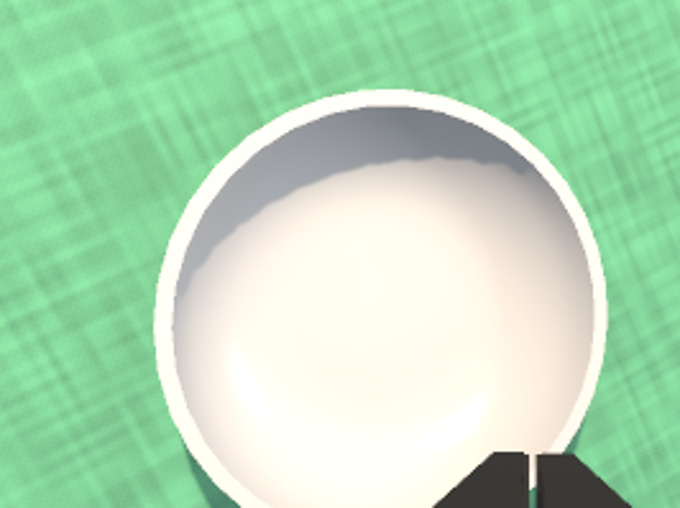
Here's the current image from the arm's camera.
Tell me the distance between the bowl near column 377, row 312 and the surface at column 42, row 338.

approximately 6.4 cm

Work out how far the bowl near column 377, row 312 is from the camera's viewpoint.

approximately 20.3 cm

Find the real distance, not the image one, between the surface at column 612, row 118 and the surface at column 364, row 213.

approximately 6.4 cm

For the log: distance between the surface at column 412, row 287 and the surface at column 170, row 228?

approximately 5.0 cm

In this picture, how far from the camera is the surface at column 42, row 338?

approximately 19.4 cm

